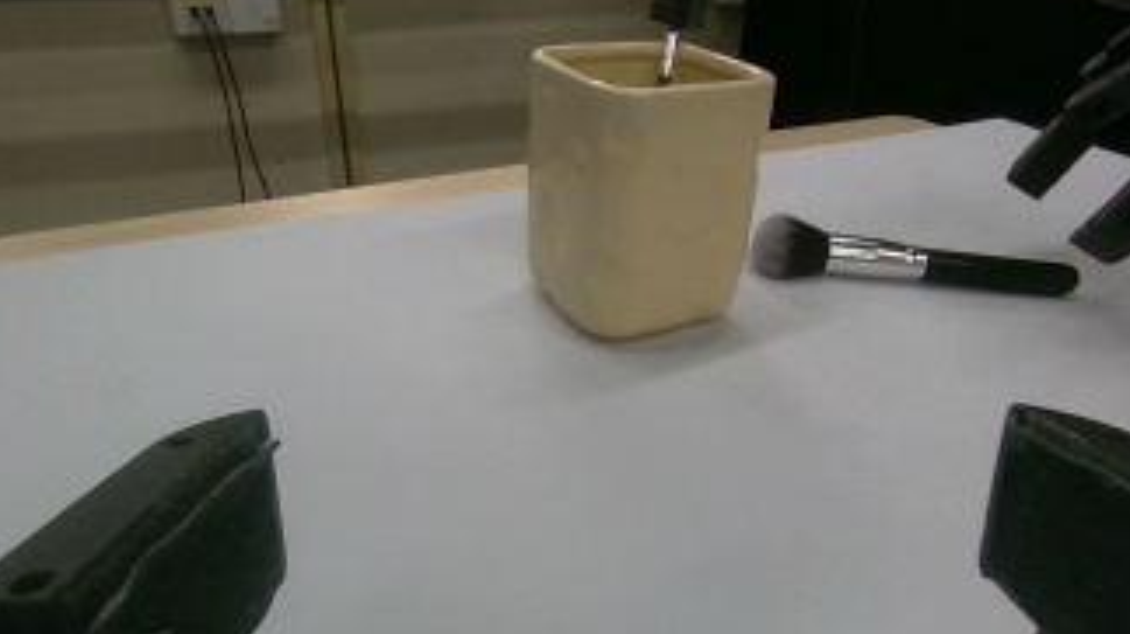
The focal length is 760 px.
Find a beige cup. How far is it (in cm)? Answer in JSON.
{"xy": [645, 148], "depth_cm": 28.1}
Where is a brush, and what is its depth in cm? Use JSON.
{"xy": [795, 250], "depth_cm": 38.8}
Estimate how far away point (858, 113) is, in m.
1.51
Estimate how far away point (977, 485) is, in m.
0.27
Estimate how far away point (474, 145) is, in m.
1.65
